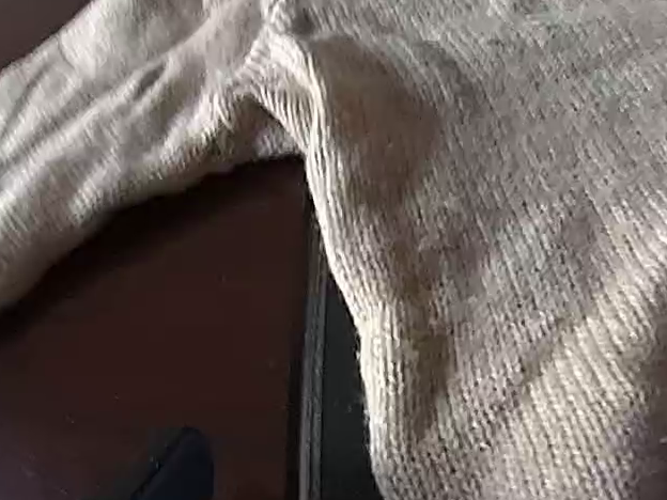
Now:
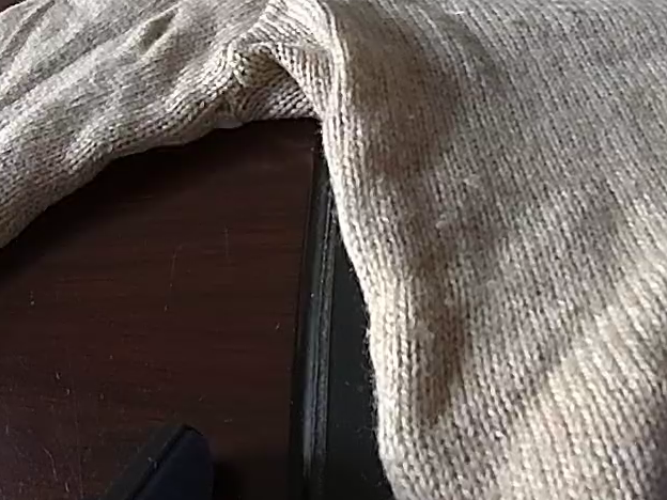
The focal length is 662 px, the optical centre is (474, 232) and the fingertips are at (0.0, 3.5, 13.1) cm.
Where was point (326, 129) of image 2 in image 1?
[309, 165]
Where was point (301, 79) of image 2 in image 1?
[284, 119]
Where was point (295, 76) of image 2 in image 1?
[278, 116]
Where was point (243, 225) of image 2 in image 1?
[239, 268]
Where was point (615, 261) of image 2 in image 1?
[594, 270]
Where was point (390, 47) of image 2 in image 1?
[368, 79]
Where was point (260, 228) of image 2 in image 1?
[255, 270]
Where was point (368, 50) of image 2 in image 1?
[345, 85]
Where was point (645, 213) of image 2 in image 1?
[623, 219]
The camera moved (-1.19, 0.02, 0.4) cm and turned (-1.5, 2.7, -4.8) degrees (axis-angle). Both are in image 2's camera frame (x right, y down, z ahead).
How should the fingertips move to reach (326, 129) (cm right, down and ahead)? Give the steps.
Same point in image 1: (309, 165)
Lens distortion: small
With the camera's turn undone = (309, 165) rotated by (1.5, -2.7, 4.8) degrees = (282, 131)
Disparity in x = 282 - 326 = -44 px
Pixels from centre = 282 - 474 = -192 px
Depth = (focal length * move right - pixels from centre * move ahead) / disparity = (662 * (-1.19) - (-192) * 0.4) / (-44) = (-787.78 - (-76.8)) / (-44) = -710.98 / (-44) = 16.2 cm
Right of the camera = (x - centre x) * depth / focal length = (326 - 474) * 16.2 / 662 = -3.6 cm
Down from the camera = (y - centre y) * depth / focal length = (129 - 232) * 16.2 / 662 = -2.5 cm
From the fingertips = (right, down, depth) - fingertips = (-3.6, -2.5, 16.2) - (0.0, 3.5, 13.1) = (-3.6, -6.0, 3.1) cm
If I closed now, would that point be between the fingertips? no
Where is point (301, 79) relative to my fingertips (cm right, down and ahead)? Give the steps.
Same point in image 1: (284, 119)
Lens distortion: small
With the camera's turn undone = (284, 119) rotated by (1.5, -2.7, 4.8) degrees = (260, 82)
Disparity in x = 260 - 301 = -41 px
Pixels from centre = 260 - 474 = -214 px
Depth = (focal length * move right - pixels from centre * move ahead) / disparity = (662 * (-1.19) - (-214) * 0.4) / (-41) = (-787.78 - (-85.6)) / (-41) = -702.18 / (-41) = 17.1 cm
Right of the camera: about -4.6 cm
Down from the camera: about -4.1 cm
From the fingertips = (right, down, depth) - fingertips = (-4.6, -4.1, 17.1) - (0.0, 3.5, 13.1) = (-4.6, -7.6, 4.0) cm
If I closed now, would that point be between the fingertips? no
